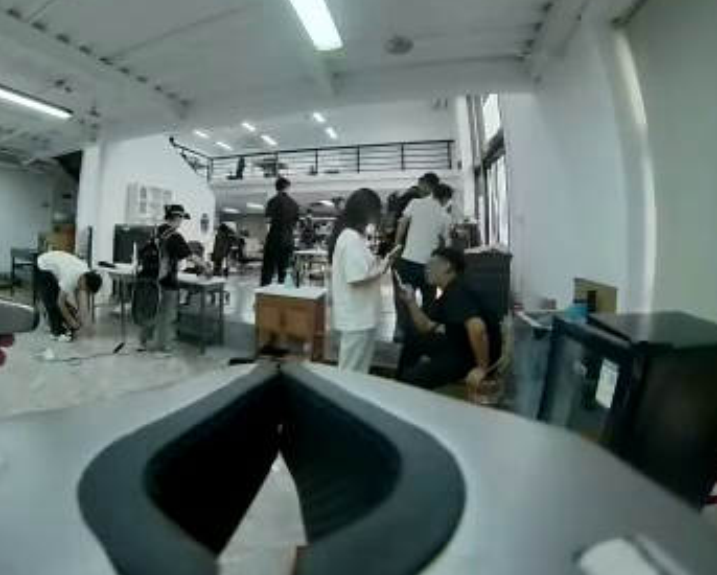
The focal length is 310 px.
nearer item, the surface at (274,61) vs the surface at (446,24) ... The surface at (446,24)
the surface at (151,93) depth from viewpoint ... 8.1 ft
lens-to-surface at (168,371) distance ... 8.5 ft
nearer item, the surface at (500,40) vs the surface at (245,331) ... The surface at (500,40)
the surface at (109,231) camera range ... 12.0 ft
